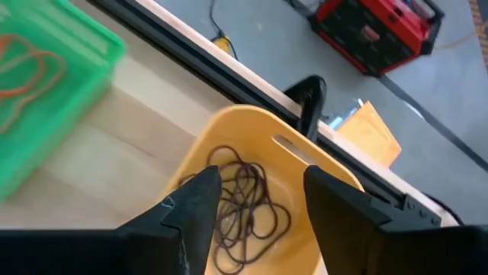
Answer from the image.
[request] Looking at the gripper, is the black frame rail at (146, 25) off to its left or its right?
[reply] left
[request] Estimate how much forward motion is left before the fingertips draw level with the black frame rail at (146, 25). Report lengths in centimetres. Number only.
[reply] 15
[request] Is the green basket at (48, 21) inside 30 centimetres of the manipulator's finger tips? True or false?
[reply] true
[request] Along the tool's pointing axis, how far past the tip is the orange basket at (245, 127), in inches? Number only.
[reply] 4
